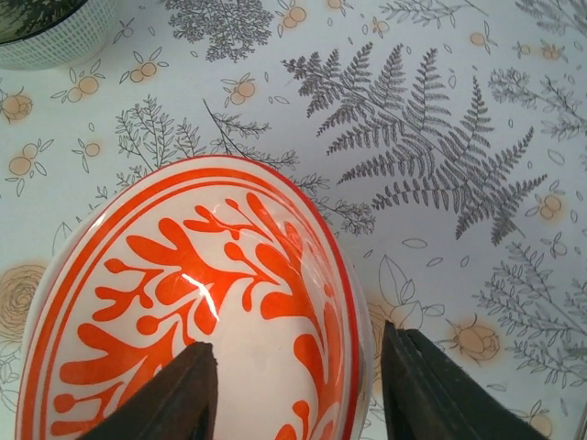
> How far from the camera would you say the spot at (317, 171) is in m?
About 0.215m
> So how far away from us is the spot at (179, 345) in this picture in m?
About 0.146m
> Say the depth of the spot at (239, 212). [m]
About 0.123m
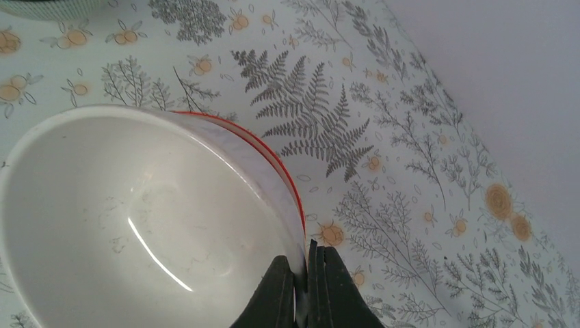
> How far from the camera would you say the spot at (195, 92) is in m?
About 0.243m
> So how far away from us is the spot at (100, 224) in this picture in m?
About 0.128m
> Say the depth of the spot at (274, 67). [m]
About 0.272m
